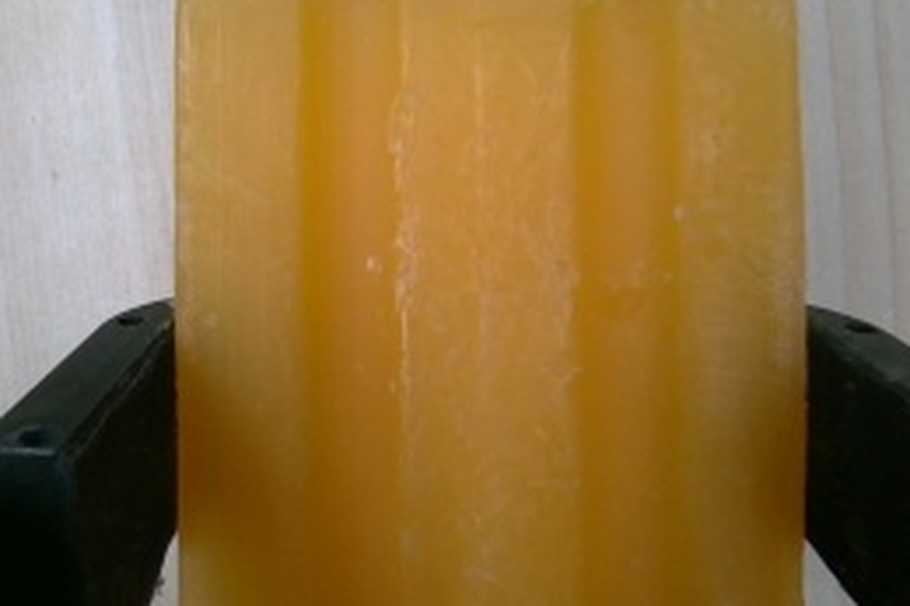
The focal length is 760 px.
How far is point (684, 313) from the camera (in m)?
0.078
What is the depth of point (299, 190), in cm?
7.8
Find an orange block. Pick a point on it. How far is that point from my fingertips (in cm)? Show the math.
Where the fingertips would meet: at (465, 327), depth ~ 11.2 cm
Orange block: at (488, 338), depth ~ 7.7 cm
Ahead = object depth - fingertip depth = 7.7 - 11.2 = -3.5 cm
Right of the fingertips ~ 0.0 cm
Down from the fingertips ~ -0.1 cm
Straight-line distance = sqrt(ahead**2 + right**2 + down**2) = sqrt((-3.5)**2 + 0.0**2 + (-0.1)**2) = 3.5 cm
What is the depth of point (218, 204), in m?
0.078
